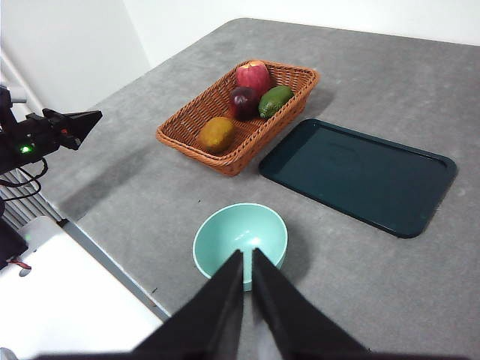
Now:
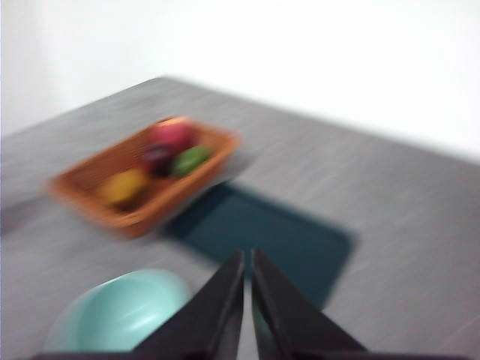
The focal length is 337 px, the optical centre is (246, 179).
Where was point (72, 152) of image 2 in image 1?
[167, 104]
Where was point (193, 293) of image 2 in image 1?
[290, 222]
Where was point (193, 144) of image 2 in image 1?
[276, 83]
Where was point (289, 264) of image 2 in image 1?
[383, 193]
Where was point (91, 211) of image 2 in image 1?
[193, 154]
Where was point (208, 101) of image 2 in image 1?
[286, 37]
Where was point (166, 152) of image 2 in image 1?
[249, 95]
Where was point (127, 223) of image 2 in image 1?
[224, 163]
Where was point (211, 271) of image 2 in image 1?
[305, 202]
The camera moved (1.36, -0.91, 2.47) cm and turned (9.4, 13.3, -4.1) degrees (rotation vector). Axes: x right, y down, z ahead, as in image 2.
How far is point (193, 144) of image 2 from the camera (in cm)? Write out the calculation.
Match in image 1: (276, 83)
Lens distortion: small
Without the rotation = (276, 83) rotated by (-9.4, -13.3, 4.1) degrees = (202, 140)
Shift in x = 202 - 193 = 9 px, too small to triangulate
Estimated depth: about 69.7 cm
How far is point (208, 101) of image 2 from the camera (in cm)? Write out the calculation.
Match in image 1: (286, 37)
Lens distortion: small
Without the rotation = (286, 37) rotated by (-9.4, -13.3, 4.1) degrees = (215, 99)
Shift in x = 215 - 208 = 7 px, too small to triangulate
Estimated depth: about 92.9 cm
